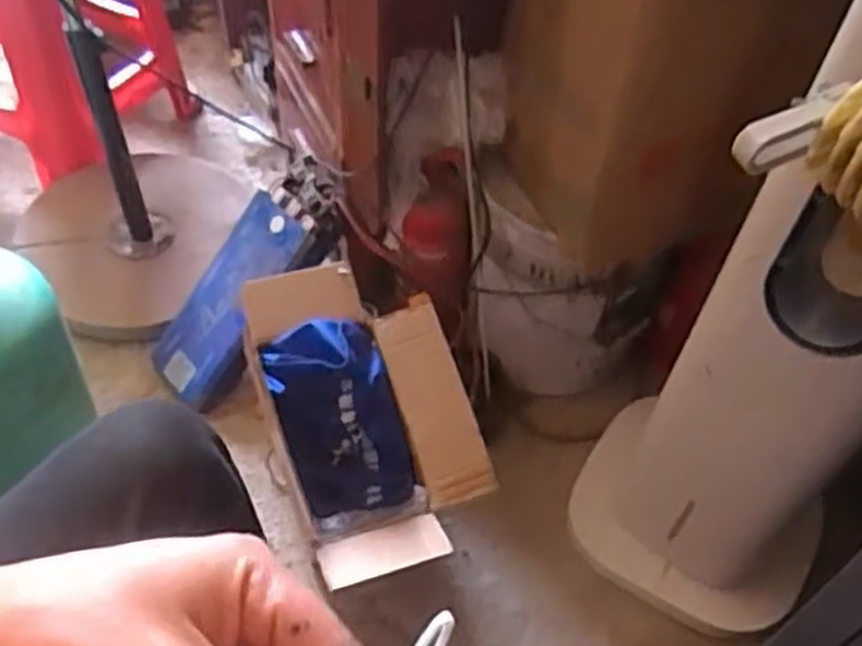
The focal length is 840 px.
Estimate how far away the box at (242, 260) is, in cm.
125.4
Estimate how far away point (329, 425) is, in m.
0.99
